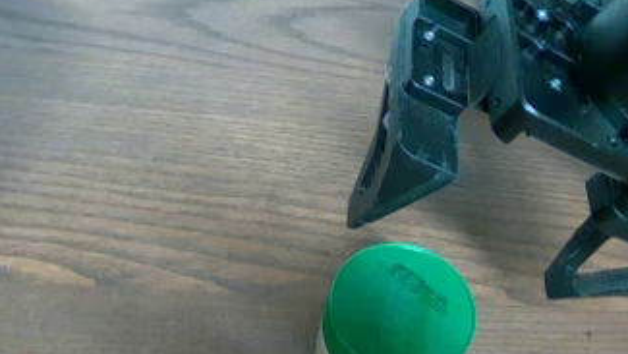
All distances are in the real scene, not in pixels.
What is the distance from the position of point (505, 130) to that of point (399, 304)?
119 millimetres

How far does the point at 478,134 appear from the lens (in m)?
0.463

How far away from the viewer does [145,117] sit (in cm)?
44.4

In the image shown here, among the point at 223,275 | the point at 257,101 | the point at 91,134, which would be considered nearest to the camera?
the point at 223,275

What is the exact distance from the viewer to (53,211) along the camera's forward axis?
1.265ft

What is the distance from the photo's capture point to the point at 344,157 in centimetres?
43.5

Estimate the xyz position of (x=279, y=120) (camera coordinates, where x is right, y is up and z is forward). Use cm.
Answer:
(-2.4, 3.9, 45.3)

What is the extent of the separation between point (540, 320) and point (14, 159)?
341 mm

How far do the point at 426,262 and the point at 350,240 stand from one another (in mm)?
110

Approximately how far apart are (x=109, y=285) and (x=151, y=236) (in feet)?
0.128

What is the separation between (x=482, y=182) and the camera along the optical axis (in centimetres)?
43.1

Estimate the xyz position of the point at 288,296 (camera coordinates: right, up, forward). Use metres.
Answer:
(-0.014, -0.069, 0.360)

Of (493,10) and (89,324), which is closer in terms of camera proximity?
(493,10)

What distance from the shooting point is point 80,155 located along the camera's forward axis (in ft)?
1.363

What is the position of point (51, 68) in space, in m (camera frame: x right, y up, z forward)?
(-0.184, 0.075, 0.465)

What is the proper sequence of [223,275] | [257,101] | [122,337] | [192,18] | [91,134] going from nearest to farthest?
[122,337] → [223,275] → [91,134] → [257,101] → [192,18]

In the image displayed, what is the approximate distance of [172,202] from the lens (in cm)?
39.8

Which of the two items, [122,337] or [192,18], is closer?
[122,337]

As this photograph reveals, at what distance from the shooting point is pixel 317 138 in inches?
17.52

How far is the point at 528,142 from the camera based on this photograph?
0.462 meters

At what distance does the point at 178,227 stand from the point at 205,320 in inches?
2.59

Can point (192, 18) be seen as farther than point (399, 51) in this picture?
Yes

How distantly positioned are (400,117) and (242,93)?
29.7 cm
